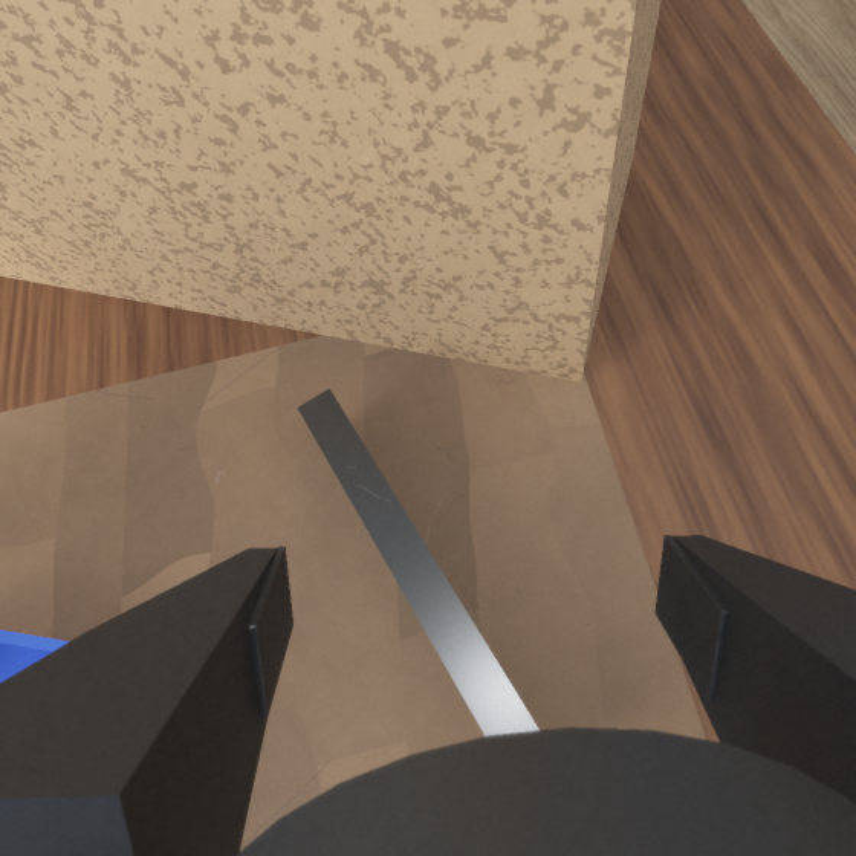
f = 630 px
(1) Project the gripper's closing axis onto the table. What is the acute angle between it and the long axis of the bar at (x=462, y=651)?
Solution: roughly 61°
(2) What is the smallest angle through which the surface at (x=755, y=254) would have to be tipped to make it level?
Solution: roughly 0°
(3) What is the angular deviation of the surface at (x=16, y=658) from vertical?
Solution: roughly 90°
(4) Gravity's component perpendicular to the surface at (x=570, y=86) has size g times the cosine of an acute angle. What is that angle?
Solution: roughly 90°
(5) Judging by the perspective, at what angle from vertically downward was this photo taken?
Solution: roughly 26°
